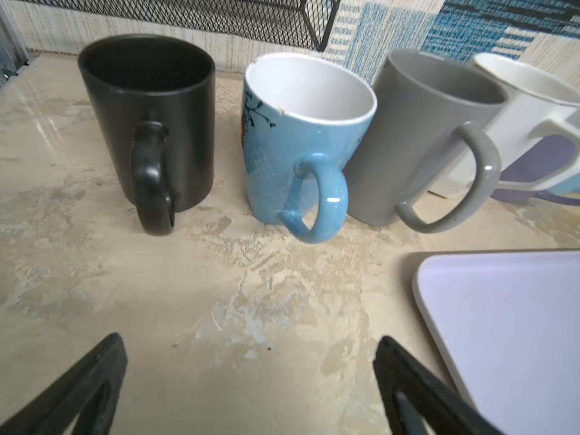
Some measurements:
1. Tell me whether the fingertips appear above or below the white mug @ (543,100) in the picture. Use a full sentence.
In the picture, the fingertips are below the white mug @ (543,100).
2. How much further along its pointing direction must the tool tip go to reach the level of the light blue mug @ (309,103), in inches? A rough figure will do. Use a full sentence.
Measured along the approach axis, the fingertips are short of the light blue mug @ (309,103) by 5in.
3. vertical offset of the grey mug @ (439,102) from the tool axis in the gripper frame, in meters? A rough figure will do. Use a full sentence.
The up/down move of the end effector in its own frame that lines it up with the grey mug @ (439,102) is 0.08m up.
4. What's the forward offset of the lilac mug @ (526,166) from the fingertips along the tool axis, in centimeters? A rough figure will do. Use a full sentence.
To be level with the lilac mug @ (526,166), the gripper must still advance 17cm.
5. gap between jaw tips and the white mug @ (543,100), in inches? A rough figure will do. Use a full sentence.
The white mug @ (543,100) is located 10in from the end effector's fingertips.
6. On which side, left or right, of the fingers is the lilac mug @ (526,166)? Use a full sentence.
The side of the gripper that the lilac mug @ (526,166) is on is the right.
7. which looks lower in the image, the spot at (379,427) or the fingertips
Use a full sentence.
The spot at (379,427) is lower in the image.
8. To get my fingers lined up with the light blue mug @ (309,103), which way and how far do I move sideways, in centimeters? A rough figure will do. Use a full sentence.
The horizontal offset in the image from the tool tip to the light blue mug @ (309,103) is 4cm to the right.
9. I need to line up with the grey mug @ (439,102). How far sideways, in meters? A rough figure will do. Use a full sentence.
To be in line with the grey mug @ (439,102), the fingertips should slide 0.11m to the right.
